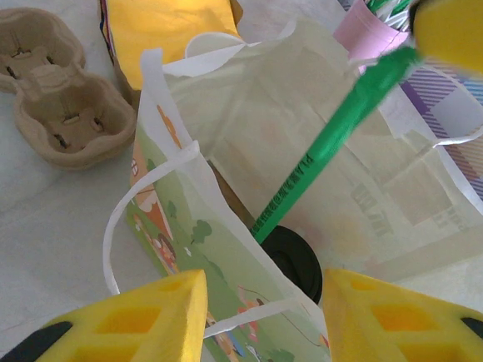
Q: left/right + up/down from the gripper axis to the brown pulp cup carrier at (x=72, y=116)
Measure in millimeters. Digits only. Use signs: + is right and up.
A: -225, -47
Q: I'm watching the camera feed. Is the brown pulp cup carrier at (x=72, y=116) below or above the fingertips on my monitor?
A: above
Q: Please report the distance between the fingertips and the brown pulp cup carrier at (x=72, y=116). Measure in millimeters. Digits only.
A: 380
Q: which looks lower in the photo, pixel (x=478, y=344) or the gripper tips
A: pixel (x=478, y=344)
